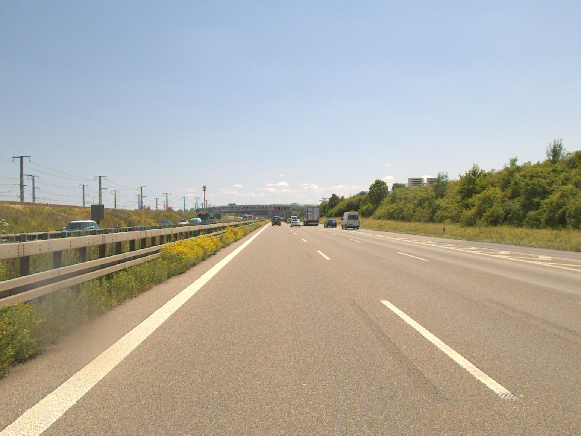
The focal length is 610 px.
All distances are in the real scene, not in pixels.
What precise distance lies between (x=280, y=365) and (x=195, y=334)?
1.92m

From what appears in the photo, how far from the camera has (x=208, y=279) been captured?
14.7 m

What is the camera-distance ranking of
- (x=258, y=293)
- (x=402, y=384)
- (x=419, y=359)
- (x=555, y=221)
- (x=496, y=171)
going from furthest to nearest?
(x=496, y=171), (x=555, y=221), (x=258, y=293), (x=419, y=359), (x=402, y=384)

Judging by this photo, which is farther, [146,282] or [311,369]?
[146,282]

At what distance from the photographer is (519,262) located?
21.5 m

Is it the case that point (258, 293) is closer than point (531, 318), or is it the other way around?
point (531, 318)

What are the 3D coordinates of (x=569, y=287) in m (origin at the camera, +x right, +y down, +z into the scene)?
(6.12, 1.45, 13.33)

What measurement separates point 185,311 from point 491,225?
48360 mm

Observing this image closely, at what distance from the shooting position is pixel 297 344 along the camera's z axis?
722cm

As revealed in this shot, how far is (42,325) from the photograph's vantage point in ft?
21.7

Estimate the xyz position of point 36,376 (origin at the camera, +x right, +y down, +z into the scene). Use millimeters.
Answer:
(-2396, 1425, 5723)

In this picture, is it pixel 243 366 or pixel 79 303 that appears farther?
pixel 79 303

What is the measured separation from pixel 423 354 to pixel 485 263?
1479cm

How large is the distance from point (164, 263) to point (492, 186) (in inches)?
2264

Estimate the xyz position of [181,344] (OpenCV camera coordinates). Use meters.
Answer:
(-1.30, 1.44, 7.25)

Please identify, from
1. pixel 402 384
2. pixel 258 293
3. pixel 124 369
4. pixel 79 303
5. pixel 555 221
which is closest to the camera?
pixel 402 384

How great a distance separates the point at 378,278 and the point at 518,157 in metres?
58.7

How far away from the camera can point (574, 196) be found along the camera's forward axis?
46.8 meters

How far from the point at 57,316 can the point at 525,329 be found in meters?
6.33

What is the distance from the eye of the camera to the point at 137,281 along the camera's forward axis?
12480 millimetres

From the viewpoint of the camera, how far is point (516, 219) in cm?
5523

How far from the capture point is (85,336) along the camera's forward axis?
7599mm

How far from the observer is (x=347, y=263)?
20.3 meters
